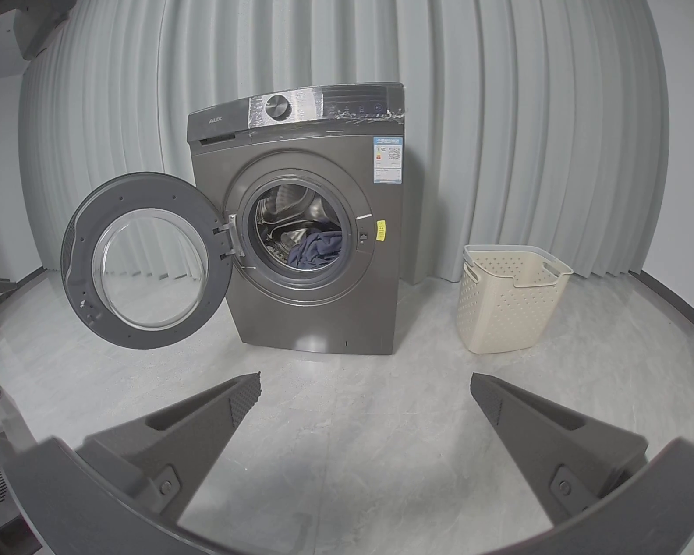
Q: Report the depth value at the spot at (461, 216). Measure in cm.
A: 104.2 cm
Q: Okay, how far behind the spot at (417, 364) does the spot at (543, 200) sit? Measure in cm.
A: 17.6 cm
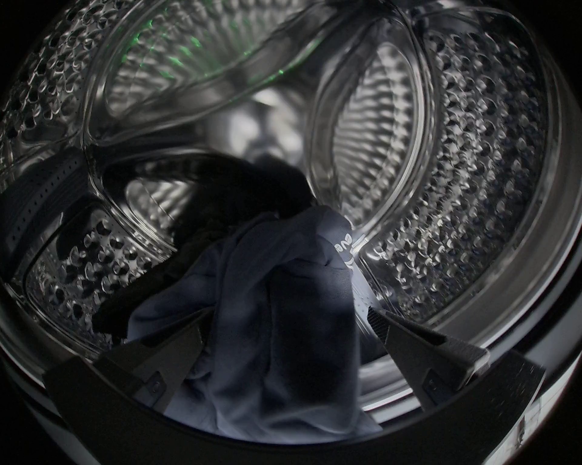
Q: Report the depth value at the spot at (365, 198). Measure in cm.
A: 26.3 cm
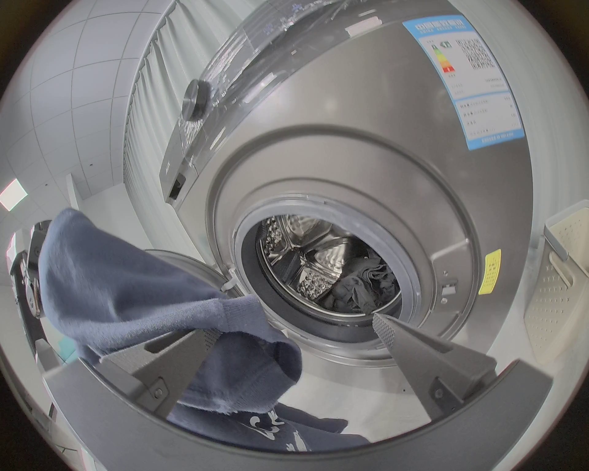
Q: Report the depth value at the spot at (402, 331). Measure in cm.
A: 6.6 cm
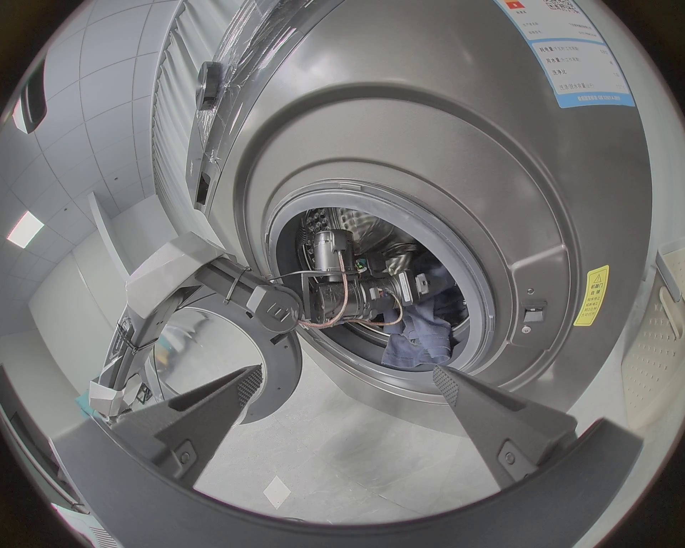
Q: Report the depth value at the spot at (257, 253). Measure in cm.
A: 31.4 cm
